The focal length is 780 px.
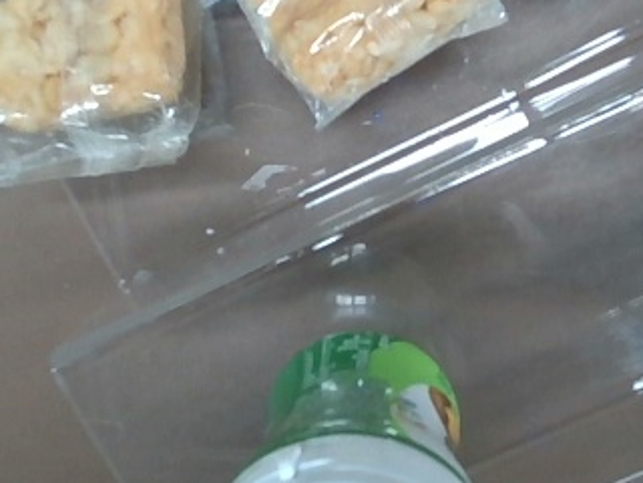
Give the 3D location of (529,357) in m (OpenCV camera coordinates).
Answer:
(0.079, 0.044, 0.288)

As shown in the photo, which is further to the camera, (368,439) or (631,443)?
(631,443)

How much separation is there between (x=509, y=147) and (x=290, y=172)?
9.2 centimetres

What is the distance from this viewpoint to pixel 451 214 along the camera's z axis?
0.24m

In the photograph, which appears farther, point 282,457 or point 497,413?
point 497,413

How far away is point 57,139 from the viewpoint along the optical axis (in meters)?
0.23

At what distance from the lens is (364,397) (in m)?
0.16

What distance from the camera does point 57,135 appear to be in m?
0.23

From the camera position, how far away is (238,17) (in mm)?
277

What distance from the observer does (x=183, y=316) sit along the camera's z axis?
22.2 centimetres

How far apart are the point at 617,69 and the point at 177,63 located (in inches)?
5.94

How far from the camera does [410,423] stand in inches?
5.97

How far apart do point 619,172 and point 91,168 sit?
0.527ft

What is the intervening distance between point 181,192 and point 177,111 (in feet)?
0.20

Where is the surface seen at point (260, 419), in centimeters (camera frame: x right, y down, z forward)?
(-1.8, 5.4, 23.8)

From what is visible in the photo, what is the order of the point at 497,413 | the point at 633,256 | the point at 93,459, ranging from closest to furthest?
the point at 633,256 < the point at 497,413 < the point at 93,459

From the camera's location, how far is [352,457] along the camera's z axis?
13.2 centimetres
